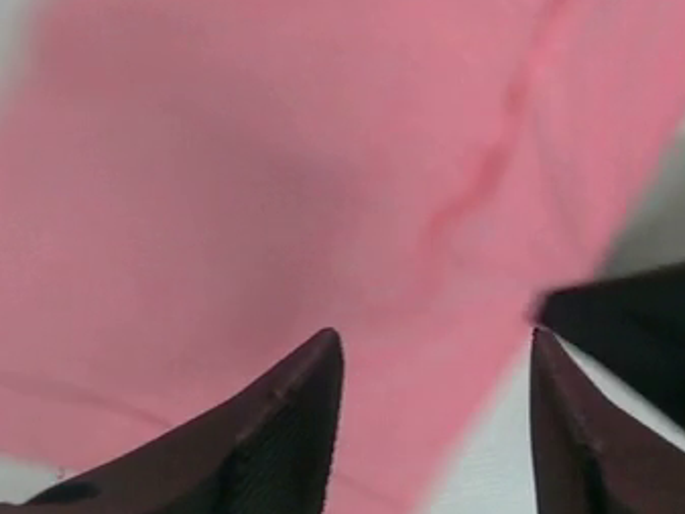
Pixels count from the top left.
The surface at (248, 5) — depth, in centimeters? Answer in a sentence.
From the lens, the surface at (248, 5) is about 22.8 centimeters away.

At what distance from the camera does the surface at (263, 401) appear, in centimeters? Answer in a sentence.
Measured from the camera, the surface at (263, 401) is 10.9 centimeters away.

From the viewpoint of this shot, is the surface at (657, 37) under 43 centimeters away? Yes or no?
Yes

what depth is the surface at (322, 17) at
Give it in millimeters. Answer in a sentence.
The surface at (322, 17) lies at roughly 238 millimeters from the camera.

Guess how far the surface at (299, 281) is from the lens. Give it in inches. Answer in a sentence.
Measured from the camera, the surface at (299, 281) is 10.5 inches away.

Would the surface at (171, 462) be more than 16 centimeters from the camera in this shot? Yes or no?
No

